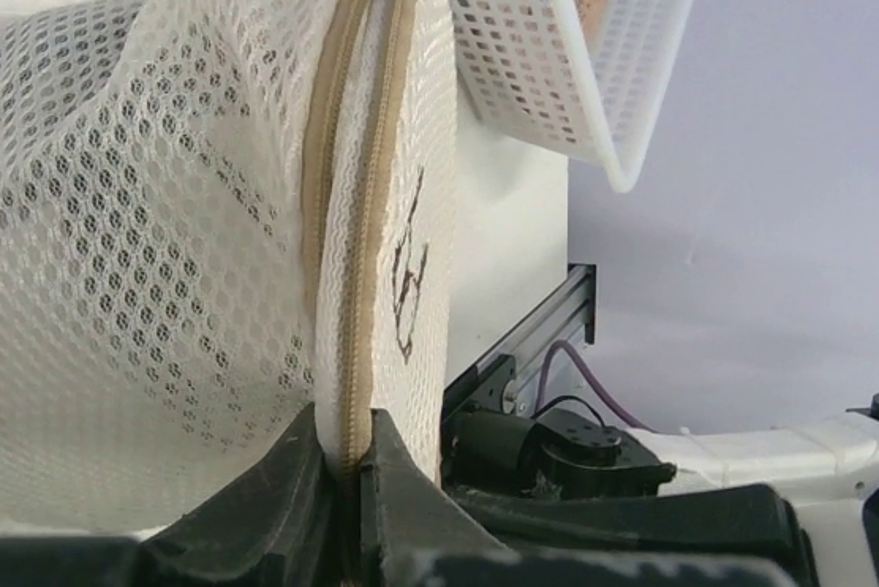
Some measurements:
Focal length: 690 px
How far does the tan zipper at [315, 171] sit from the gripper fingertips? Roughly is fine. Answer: Distance is 6 centimeters.
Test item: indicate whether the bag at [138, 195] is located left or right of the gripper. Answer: Going by the photo, left.
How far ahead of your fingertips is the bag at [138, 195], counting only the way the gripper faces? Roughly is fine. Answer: About 3 centimeters along the axis.
